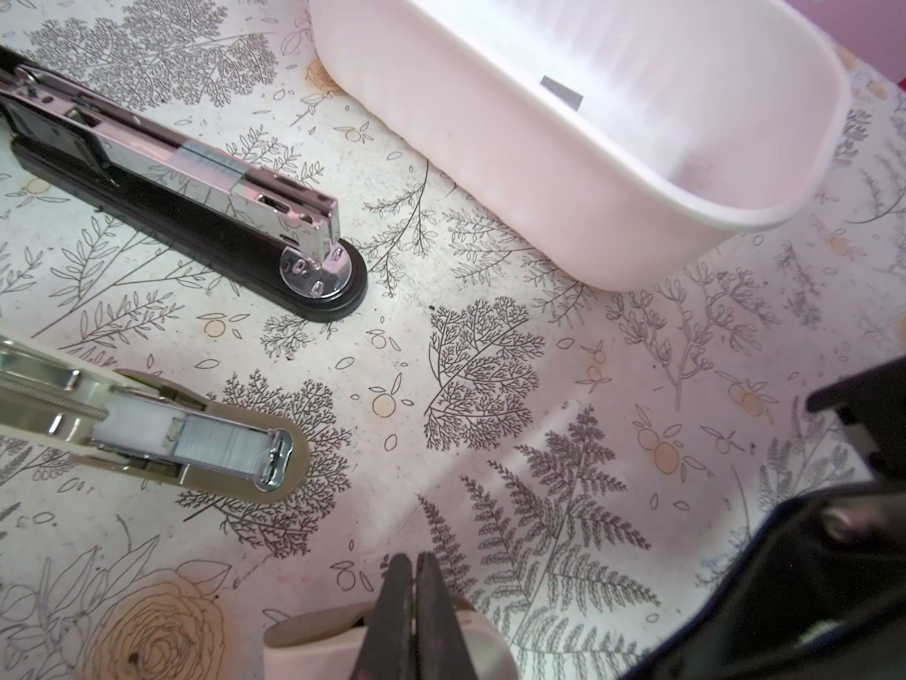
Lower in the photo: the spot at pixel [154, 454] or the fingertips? the fingertips
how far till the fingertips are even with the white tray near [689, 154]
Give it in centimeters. ~19.1 centimetres
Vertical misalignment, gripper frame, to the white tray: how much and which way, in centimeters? up: 8.7 centimetres
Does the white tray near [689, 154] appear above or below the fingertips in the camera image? above
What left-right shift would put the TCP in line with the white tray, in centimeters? right: 16.8 centimetres
